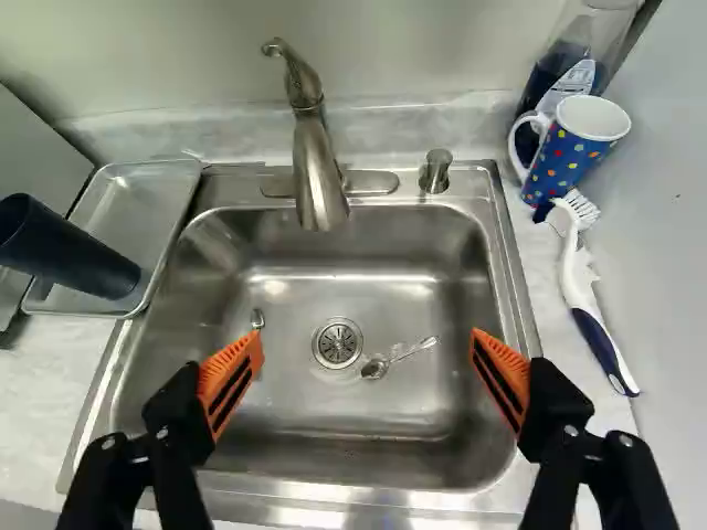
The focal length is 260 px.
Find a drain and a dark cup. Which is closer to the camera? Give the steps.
Drain: at (337, 342), depth: about 59.3 cm
Dark cup: at (77, 264), depth: about 35.0 cm
Depths: 35.0 < 59.3
Answer: dark cup
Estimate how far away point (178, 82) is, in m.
0.44
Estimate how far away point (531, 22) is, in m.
0.35
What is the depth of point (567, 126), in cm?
32.3
